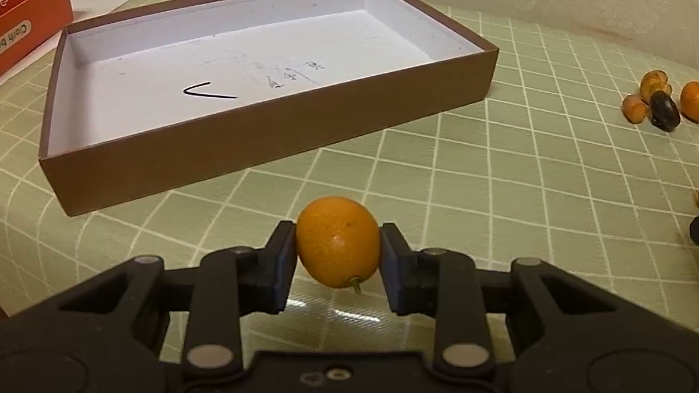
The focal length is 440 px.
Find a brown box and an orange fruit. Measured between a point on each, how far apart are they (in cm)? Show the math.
Brown box: at (186, 90), depth ≈ 33.9 cm
Orange fruit: at (338, 240), depth ≈ 14.0 cm
Difference across the image ≈ 14.3 cm
Depth difference = 33.9 - 14.0 = 19.9 cm
Distance = √(difference across the image² + depth difference²) = √(14.3² + 19.9²) = 24.5 cm
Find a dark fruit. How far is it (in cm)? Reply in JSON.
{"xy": [665, 116], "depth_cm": 32.1}
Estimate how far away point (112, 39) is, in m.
0.376
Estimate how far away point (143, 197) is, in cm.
24.5
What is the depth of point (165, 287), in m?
0.090
